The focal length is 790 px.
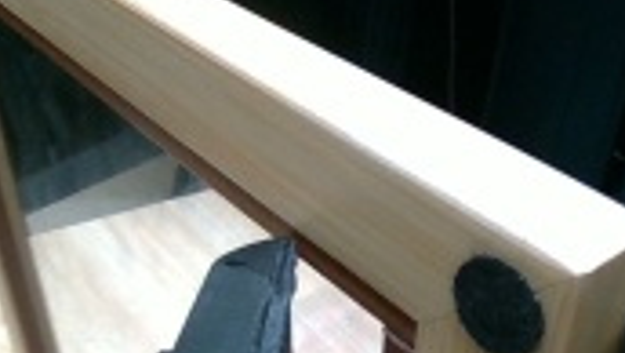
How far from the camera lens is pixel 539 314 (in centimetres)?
7.3

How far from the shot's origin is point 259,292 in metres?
0.09

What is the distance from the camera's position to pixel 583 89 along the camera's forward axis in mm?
1534

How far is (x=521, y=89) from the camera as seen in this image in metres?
1.61

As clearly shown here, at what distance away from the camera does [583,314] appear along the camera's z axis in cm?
7.1

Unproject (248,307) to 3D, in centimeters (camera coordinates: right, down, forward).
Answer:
(-0.7, 1.4, 8.4)

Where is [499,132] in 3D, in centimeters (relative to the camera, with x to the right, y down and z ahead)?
(40.2, -9.1, 168.3)

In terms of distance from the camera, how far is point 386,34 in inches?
60.84

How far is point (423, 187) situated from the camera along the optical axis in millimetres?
80

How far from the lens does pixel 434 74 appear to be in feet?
5.38

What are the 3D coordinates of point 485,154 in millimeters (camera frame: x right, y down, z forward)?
(19, -2, 86)

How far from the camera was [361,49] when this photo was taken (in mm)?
1563
